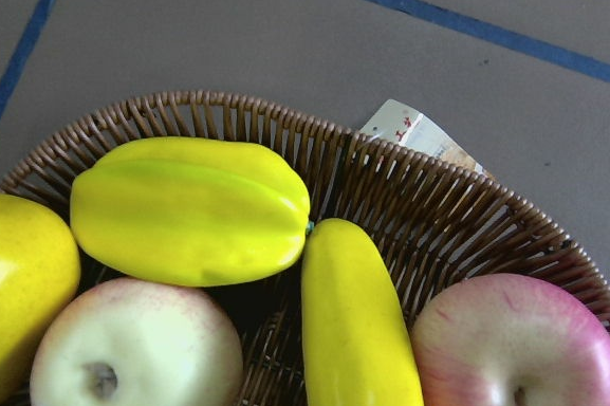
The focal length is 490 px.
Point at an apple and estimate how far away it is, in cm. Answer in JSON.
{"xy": [137, 372], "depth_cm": 17.7}
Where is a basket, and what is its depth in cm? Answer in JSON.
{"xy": [445, 224], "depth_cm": 23.2}
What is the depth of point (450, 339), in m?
0.174
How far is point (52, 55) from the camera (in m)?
0.277
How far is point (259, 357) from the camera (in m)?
0.245
